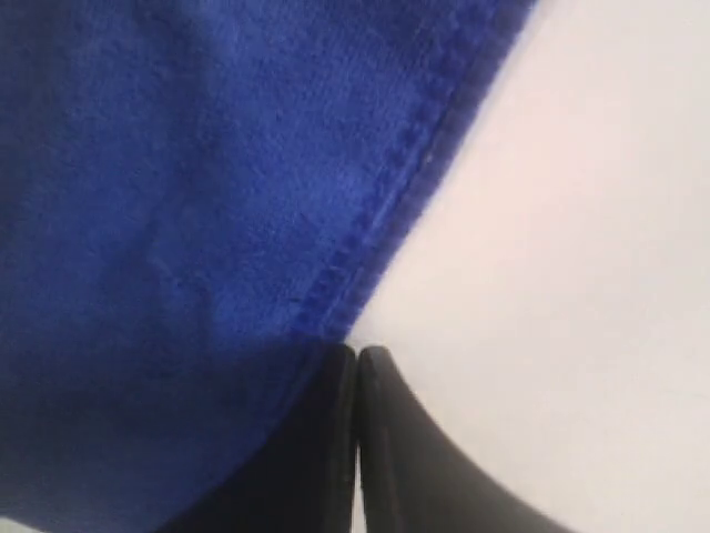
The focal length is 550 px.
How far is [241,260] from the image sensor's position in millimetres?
111

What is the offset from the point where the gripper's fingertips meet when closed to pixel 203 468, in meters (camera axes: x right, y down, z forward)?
(-0.037, 0.019, 0.011)

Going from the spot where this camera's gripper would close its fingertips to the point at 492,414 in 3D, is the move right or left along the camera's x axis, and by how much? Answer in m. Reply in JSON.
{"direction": "right", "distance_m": 0.031}

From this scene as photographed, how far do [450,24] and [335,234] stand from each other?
0.043 m

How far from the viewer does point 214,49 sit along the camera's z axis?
96 millimetres

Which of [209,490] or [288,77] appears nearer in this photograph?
[288,77]

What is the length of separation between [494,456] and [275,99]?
9.7cm

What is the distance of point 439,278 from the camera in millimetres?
115

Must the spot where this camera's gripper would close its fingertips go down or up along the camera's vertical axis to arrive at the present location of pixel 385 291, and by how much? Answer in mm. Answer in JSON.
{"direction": "up", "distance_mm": 24}

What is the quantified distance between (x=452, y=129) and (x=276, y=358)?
2.36 inches

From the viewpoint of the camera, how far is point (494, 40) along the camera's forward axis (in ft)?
0.312

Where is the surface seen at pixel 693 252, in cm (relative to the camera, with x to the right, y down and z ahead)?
(6.7, 0.1, 10.9)

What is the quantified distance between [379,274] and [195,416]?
0.054 metres

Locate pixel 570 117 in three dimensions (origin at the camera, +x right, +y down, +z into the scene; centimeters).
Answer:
(3.9, -2.3, 10.0)

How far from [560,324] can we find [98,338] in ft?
0.324

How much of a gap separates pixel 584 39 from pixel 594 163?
2.2cm

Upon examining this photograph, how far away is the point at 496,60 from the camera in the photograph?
0.316 ft

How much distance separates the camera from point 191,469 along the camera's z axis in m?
0.131

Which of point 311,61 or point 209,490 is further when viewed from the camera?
point 209,490

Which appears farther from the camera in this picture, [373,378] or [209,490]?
[209,490]

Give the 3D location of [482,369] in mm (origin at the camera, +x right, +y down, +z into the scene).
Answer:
(29, 28, 123)

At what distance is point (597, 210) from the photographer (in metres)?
0.107

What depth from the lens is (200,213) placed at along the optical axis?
4.25 inches

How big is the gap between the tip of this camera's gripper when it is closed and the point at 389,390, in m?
0.027

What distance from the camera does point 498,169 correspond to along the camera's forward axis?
10.5 centimetres
